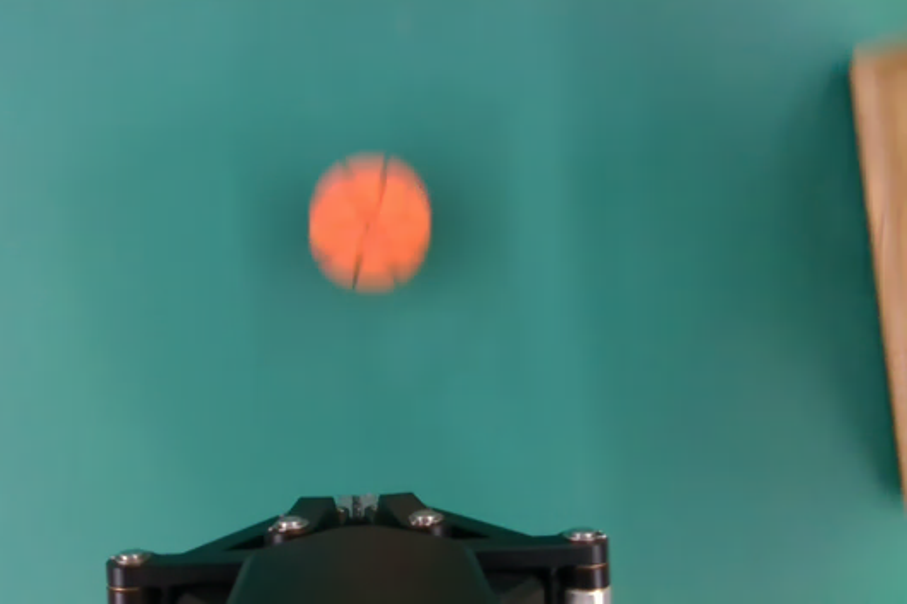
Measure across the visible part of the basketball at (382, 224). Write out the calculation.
Physical size ≈ 5.8 cm
Endpoints: (310, 224), (430, 224)
Apparent size = 430 − 310 = 120 px
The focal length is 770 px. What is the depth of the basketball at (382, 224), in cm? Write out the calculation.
Distance = focal length × physical size / apparent size = 770 × 5.8 / 120 = 37.2 cm
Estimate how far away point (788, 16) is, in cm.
41.2
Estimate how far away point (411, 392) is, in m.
0.43
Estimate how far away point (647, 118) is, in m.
0.41
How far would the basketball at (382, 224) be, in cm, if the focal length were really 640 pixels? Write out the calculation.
Distance = focal length × physical size / apparent size = 640 × 5.8 / 120 = 30.9 cm
